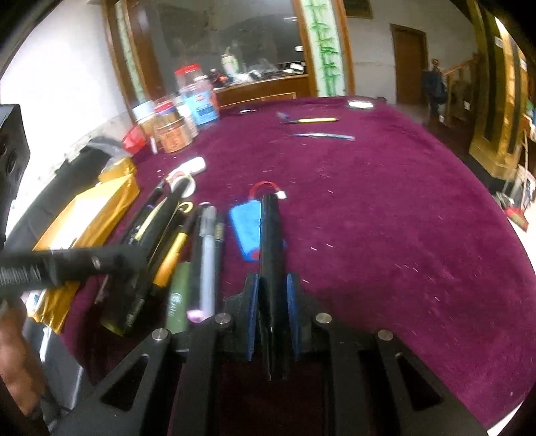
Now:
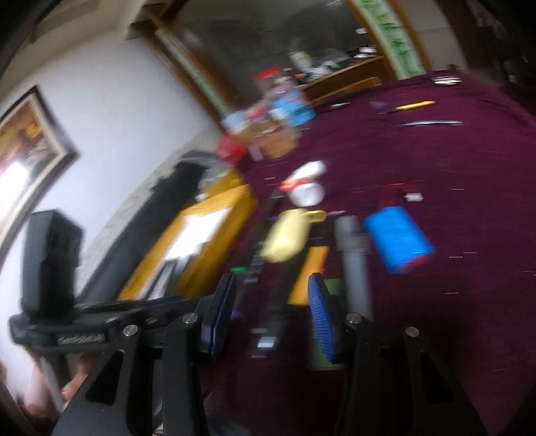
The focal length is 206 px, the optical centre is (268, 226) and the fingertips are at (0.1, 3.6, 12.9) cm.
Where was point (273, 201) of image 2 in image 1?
[154, 191]
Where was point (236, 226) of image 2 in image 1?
[118, 212]
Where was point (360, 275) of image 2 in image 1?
[210, 260]
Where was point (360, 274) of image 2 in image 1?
[210, 259]
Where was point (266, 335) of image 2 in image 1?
[124, 312]
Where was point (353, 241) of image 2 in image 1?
[209, 230]
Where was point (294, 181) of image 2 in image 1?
[174, 174]
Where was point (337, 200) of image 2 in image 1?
[211, 194]
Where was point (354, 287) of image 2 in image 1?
[205, 270]
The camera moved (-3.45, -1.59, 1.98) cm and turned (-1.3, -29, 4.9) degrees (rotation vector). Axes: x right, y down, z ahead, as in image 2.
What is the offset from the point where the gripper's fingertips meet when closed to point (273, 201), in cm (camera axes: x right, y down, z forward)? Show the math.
Match in image 1: (154, 191)
Lens distortion: too large to triangulate
Depth by eye ≈ 35.2 cm
Right of the camera ≈ 0.7 cm
Down from the camera ≈ -4.4 cm
From the fingertips = (right, down, depth) − fingertips = (0.7, -4.4, 35.2) − (0.1, 3.6, 12.9) = (0.6, -8.0, 22.3) cm
Between the fingers? no
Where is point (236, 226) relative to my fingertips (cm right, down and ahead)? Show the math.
Match in image 1: (118, 212)
Lens distortion: too large to triangulate
Depth by eye ≈ 35.2 cm
Right of the camera = (x − centre x) × depth / focal length = (236 − 268) × 35.2 / 206 = -5.5 cm
Down from the camera = (y − centre y) × depth / focal length = (226 − 226) × 35.2 / 206 = 0.0 cm
From the fingertips = (right, down, depth) − fingertips = (-5.5, 0.0, 35.2) − (0.1, 3.6, 12.9) = (-5.6, -3.6, 22.3) cm
Between the fingers? no
